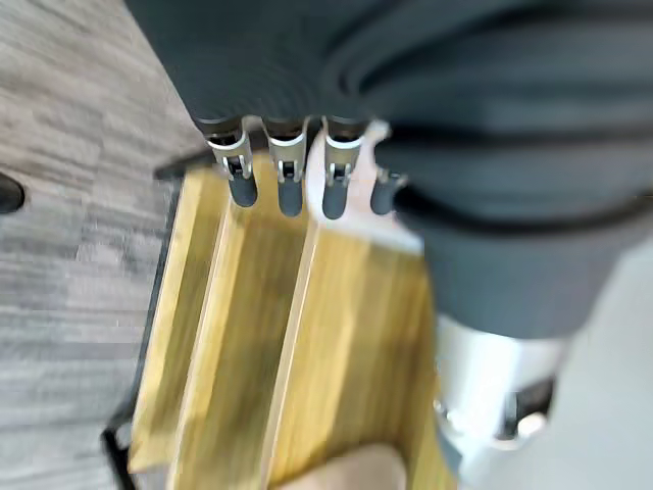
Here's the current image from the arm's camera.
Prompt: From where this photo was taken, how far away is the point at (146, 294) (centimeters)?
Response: 60.9

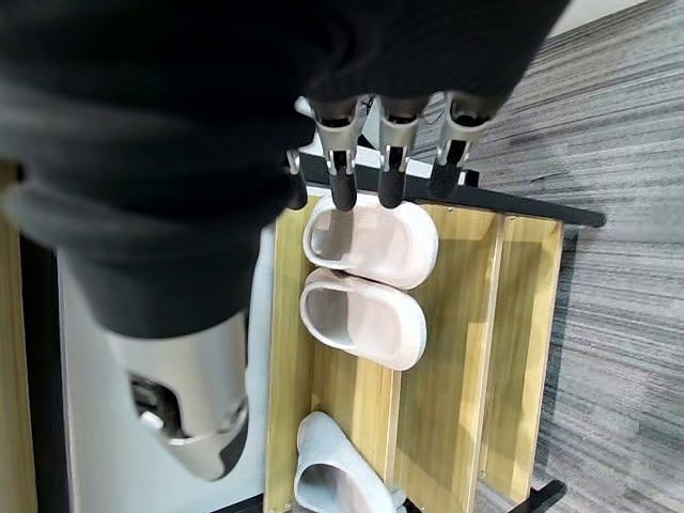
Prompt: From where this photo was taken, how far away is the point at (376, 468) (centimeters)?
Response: 41.5

